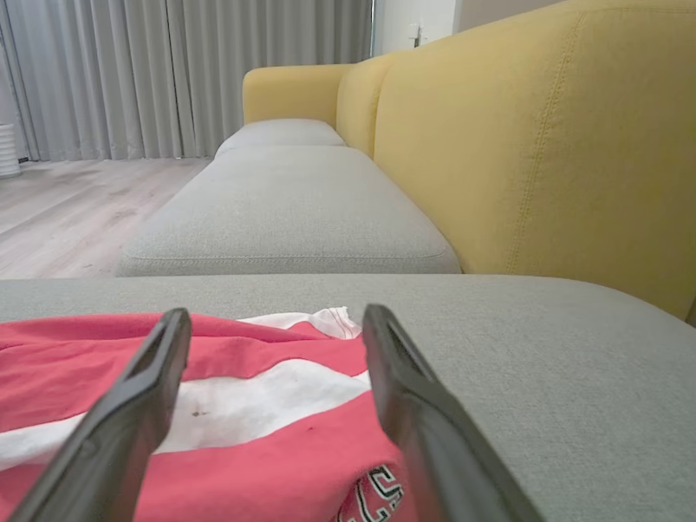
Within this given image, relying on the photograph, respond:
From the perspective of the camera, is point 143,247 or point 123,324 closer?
point 123,324

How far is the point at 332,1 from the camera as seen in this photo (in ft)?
10.895

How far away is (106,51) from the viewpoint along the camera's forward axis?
3175 millimetres

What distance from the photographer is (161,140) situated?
3.458 metres

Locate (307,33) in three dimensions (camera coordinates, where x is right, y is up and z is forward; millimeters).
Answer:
(-320, 1749, 3371)

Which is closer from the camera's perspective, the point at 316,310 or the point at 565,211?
the point at 316,310

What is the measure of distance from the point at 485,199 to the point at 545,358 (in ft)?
1.261

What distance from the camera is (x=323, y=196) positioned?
2.795 ft

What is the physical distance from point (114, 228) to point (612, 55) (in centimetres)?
179.9

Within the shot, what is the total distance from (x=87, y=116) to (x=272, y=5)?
173.4 centimetres

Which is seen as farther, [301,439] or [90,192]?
[90,192]

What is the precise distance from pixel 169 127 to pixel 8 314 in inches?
137.68

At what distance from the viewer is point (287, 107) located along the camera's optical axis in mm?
2754

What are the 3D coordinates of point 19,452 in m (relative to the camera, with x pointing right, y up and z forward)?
(-0.145, -0.085, 0.162)

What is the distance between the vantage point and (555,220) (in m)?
0.623

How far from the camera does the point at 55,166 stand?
307.0 centimetres

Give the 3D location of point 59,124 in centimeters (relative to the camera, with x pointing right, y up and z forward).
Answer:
(-240.6, 116.4, 328.1)

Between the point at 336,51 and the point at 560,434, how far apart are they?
3.621m

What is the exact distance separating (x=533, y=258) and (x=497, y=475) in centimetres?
62.4

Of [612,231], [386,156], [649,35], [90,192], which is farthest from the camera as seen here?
[90,192]

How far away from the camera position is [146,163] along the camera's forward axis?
325.2cm

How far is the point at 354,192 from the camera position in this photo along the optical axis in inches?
35.78

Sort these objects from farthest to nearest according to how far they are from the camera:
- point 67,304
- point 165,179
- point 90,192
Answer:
1. point 165,179
2. point 90,192
3. point 67,304
